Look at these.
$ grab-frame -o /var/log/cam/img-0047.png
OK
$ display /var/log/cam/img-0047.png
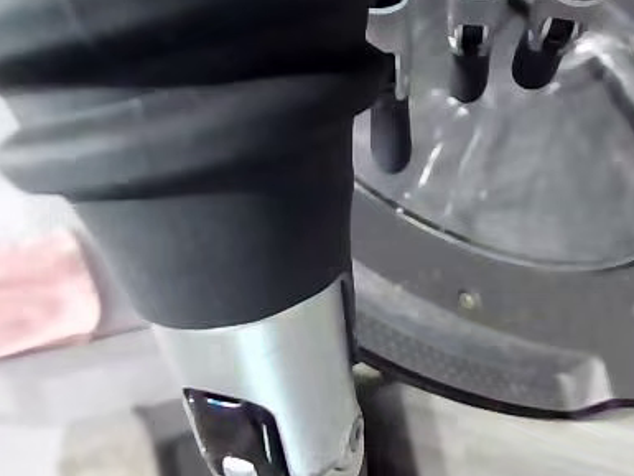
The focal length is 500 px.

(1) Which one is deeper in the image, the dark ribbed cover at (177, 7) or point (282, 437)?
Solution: Point (282, 437).
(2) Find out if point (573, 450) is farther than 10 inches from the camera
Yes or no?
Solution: Yes.
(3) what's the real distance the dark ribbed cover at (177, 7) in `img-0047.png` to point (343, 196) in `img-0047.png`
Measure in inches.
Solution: 1.1 inches.
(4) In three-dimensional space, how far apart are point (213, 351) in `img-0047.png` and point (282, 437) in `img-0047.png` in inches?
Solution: 0.6 inches.
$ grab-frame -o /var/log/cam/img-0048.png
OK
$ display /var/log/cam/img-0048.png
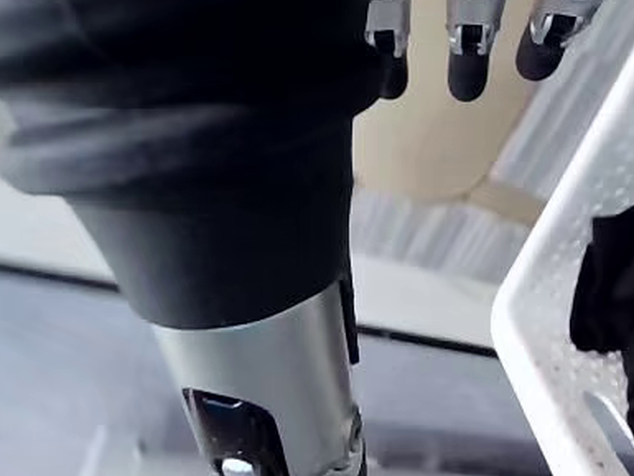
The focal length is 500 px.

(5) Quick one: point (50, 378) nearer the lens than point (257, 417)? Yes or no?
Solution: No.
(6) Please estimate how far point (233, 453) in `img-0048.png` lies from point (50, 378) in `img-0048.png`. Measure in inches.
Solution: 14.5 inches.
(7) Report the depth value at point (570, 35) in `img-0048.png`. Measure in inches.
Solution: 5.5 inches.
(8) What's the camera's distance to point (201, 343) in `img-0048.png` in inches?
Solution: 2.6 inches.
